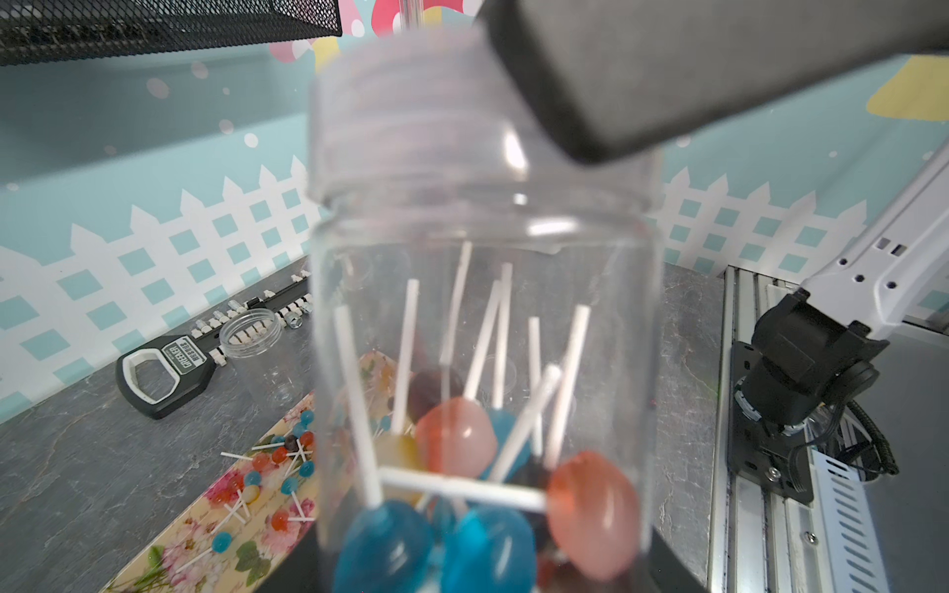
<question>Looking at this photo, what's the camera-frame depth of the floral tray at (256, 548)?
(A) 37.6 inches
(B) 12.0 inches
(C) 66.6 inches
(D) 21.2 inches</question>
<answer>B</answer>
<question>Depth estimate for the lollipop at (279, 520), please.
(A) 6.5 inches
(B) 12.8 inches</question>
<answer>B</answer>
